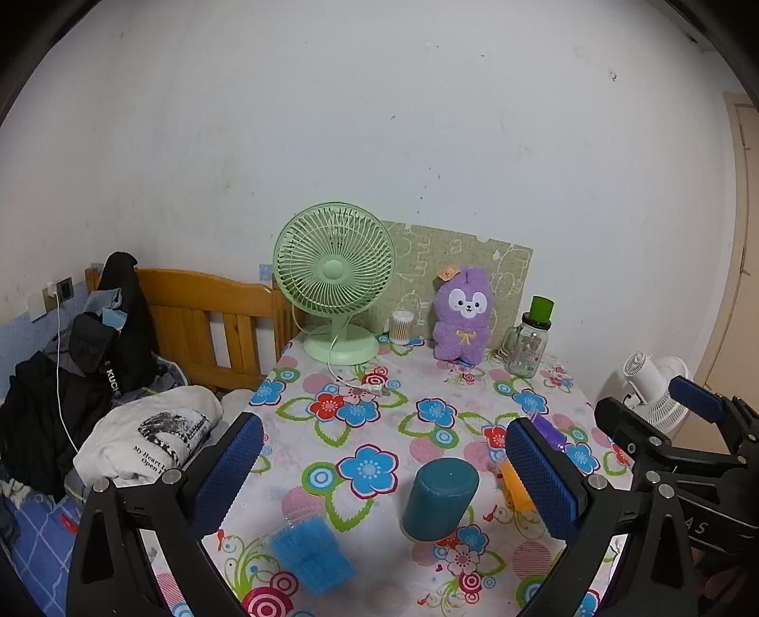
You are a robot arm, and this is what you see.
Operator: If a crop box centered on the purple plush toy at <462, 301> were slid until it was centered on the green desk fan at <333, 253>, would it slide left or right?
Robot: left
Operator: Which half of the picture would contain the green lid at <541, 307>, right or left, after a flip that keeps the left and right edges where they are?
Robot: right
Operator: If someone at the camera is told to take the rightmost of the two, which do they pick, the purple plush toy at <462, 301> or the green desk fan at <333, 253>?
Robot: the purple plush toy
